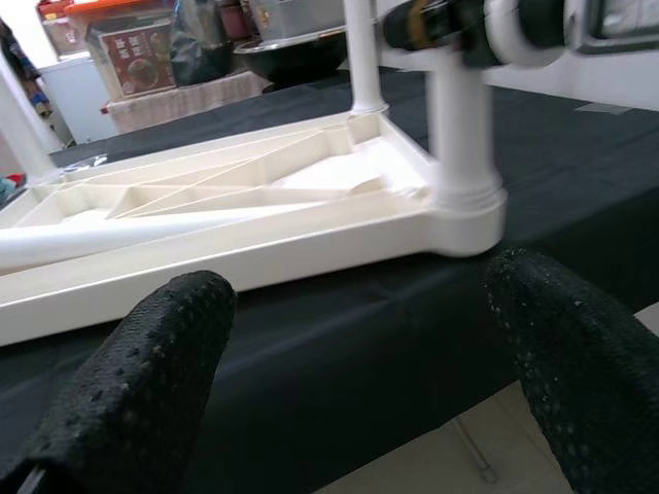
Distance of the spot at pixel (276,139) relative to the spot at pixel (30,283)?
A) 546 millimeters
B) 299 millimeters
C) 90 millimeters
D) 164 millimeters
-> B
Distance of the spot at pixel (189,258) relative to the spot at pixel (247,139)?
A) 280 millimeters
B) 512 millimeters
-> A
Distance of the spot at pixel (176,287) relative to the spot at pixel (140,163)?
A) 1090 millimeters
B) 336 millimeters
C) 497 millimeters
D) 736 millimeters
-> C
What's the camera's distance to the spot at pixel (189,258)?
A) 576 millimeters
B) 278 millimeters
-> B
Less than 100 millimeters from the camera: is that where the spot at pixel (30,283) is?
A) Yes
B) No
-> B
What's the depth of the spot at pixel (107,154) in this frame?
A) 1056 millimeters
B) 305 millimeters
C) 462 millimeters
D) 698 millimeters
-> D
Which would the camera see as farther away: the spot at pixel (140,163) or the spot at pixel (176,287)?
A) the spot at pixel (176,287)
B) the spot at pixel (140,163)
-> B
